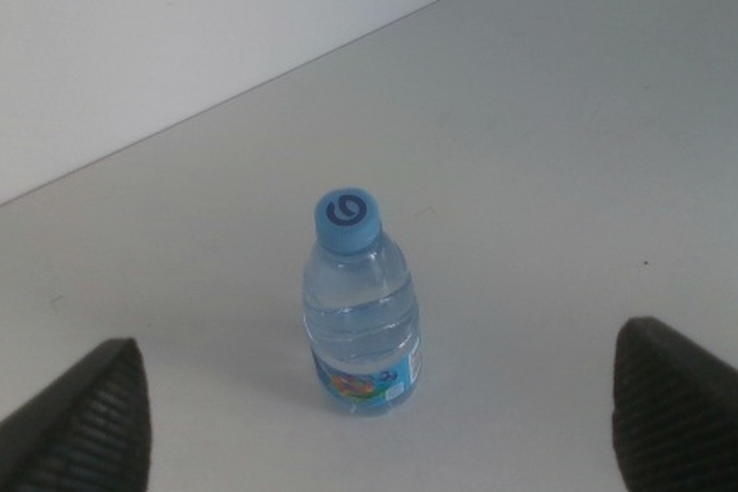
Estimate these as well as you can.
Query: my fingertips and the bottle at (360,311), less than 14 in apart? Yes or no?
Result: yes
